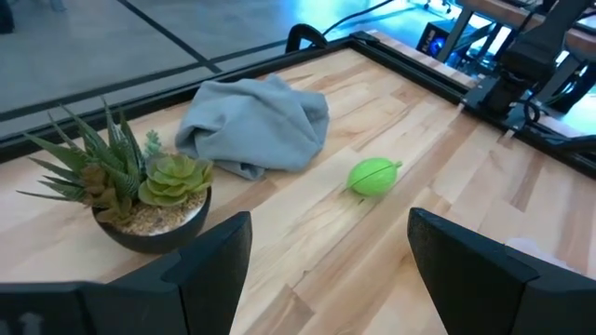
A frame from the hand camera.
(1) Tell me the sideways distance I'd have to cover to line up with the green fruit at (373, 173). Use inches. Roughly is fine.
Solution: right 3 inches
(2) Need depth of the grey cloth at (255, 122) from the camera. Use inches. Roughly is fine.
Solution: 15 inches
(3) Within 1 inch, is the end effector aimed at the grey cloth?
Solution: nope
(4) How far ahead along the tool axis is the potted plant at (143, 191) from the TCP in inches? Roughly is fine.
Solution: 6 inches
(5) Am I to the right of the potted plant at (143, 191), meaning I should slide left?
Solution: yep
(6) After going 6 inches forward, am I still short of the green fruit at (373, 173)?
Solution: yep
